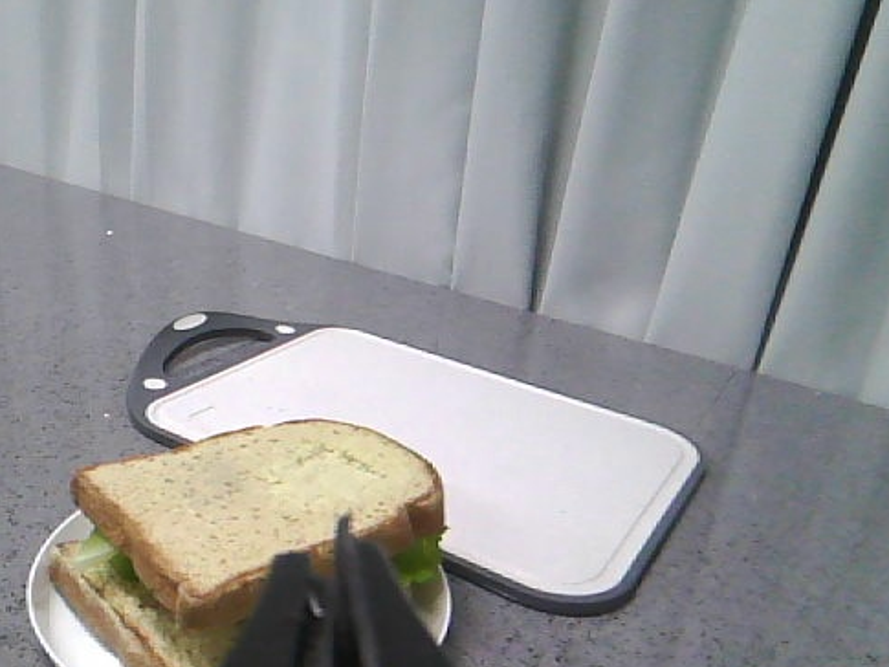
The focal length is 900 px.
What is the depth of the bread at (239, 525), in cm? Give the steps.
Real size ~ 13.8 cm
Opposite edges: (126, 553), (438, 477)
Size in pixels = sqrt((438 - 126)**2 + (553 - 477)**2) = 321 px
Distance from the camera = focal length * real size / size in pixels = 900 * 13.8 / 321 = 38.7 cm
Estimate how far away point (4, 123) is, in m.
1.170
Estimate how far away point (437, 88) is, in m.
0.827
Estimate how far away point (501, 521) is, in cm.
48.8
